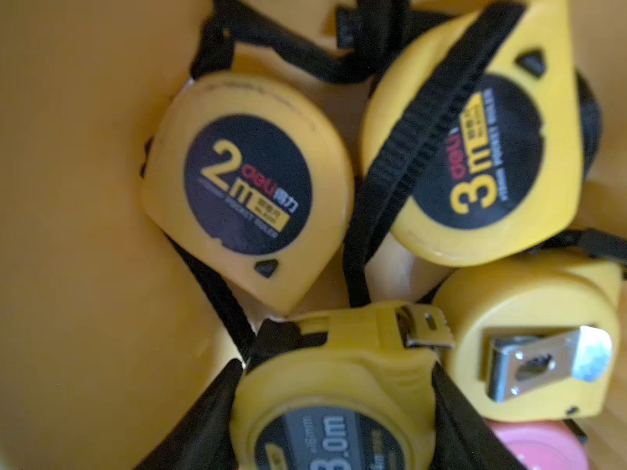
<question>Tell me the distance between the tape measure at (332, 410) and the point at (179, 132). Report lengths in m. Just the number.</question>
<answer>0.078</answer>
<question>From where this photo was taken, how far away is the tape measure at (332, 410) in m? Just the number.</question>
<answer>0.066</answer>
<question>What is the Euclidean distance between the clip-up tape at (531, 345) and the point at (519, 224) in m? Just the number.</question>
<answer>0.036</answer>
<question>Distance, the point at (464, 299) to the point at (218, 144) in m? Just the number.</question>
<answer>0.088</answer>
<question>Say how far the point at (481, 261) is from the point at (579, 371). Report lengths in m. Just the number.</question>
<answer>0.049</answer>
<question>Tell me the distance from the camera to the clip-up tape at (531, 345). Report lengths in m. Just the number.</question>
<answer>0.076</answer>
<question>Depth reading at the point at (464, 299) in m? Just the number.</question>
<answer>0.084</answer>
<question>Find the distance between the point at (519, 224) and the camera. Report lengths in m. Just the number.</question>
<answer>0.069</answer>
